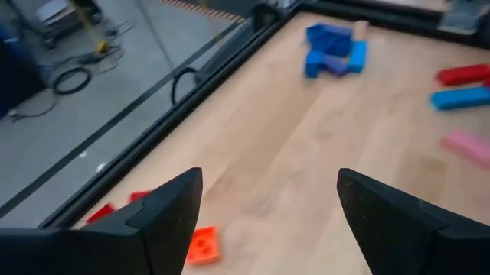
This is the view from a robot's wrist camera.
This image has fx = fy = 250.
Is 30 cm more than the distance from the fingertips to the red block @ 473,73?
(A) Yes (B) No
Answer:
B
